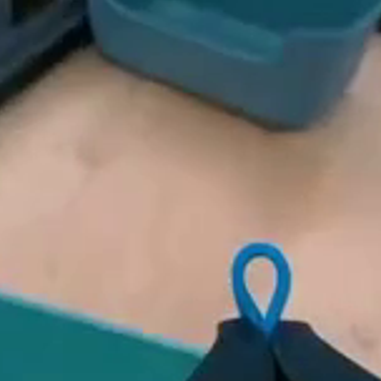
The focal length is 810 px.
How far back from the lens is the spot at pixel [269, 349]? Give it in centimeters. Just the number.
9.6
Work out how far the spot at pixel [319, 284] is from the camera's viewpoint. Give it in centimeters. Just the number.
32.9
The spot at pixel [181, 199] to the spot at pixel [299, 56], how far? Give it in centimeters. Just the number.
9.0
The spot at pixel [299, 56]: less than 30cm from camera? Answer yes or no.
no
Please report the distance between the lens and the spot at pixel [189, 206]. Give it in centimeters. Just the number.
36.1
